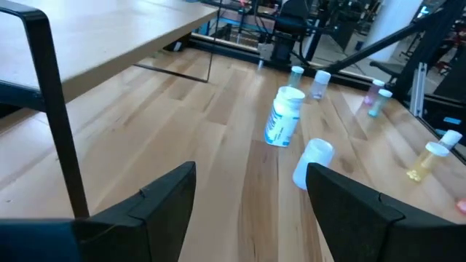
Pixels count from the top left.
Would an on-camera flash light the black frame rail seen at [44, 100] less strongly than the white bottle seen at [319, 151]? no
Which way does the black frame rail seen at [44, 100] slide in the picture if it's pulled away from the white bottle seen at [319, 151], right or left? left
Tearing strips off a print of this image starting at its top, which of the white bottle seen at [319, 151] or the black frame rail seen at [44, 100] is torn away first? the black frame rail
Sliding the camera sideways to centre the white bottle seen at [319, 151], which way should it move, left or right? right
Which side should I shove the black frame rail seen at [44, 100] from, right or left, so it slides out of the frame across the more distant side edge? left
